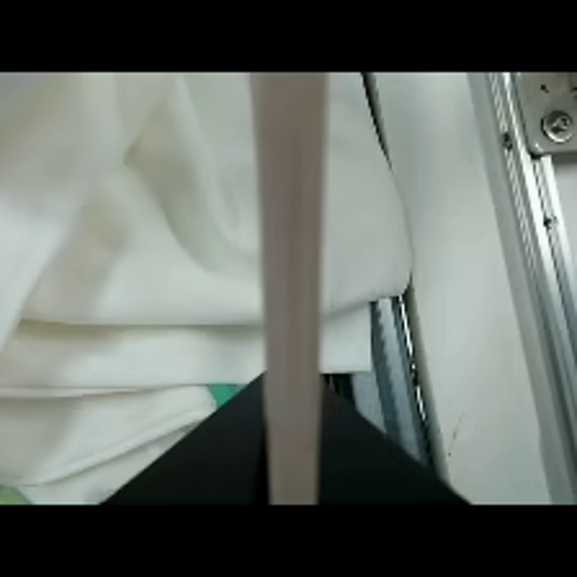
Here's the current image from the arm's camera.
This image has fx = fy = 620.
Find the distance between the surface at (x=124, y=145) and the surface at (x=132, y=387). Use centimeters. Roughly is fine. 12
How far away does the surface at (x=63, y=297) sit from the point where this was shot? Use centimeters. Roughly is fine. 28
Straight-line distance, the surface at (x=485, y=459) to the surface at (x=488, y=119)? Use centimeters. Roughly is fine. 20
